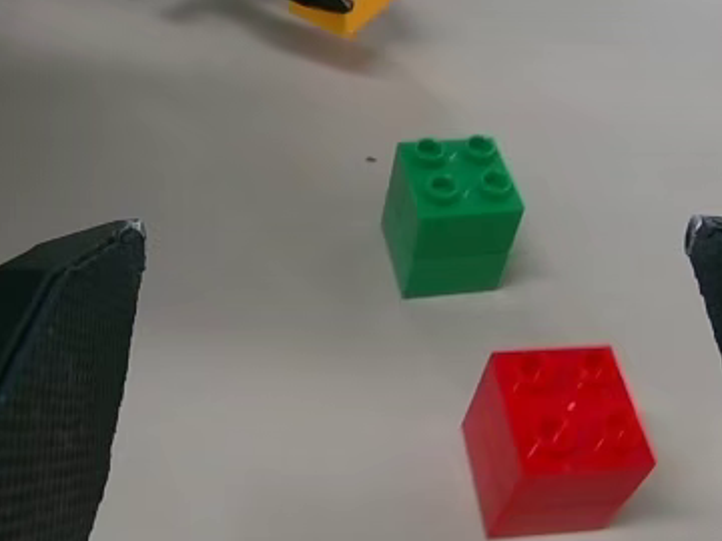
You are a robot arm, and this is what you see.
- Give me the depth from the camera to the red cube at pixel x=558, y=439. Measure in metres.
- 0.174 m or so.
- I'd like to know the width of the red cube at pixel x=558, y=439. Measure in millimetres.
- 43 mm wide.
